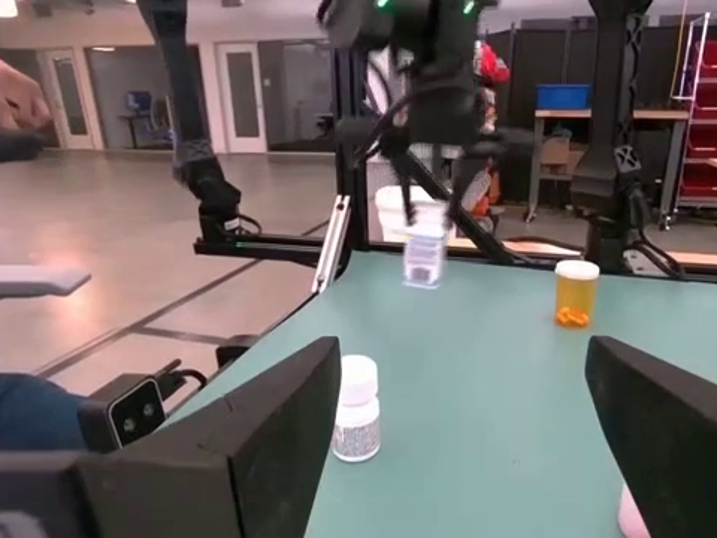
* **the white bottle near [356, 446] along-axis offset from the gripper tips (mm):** 171
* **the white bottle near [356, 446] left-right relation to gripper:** left
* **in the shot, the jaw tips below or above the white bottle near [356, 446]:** above
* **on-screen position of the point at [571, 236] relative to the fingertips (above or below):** above
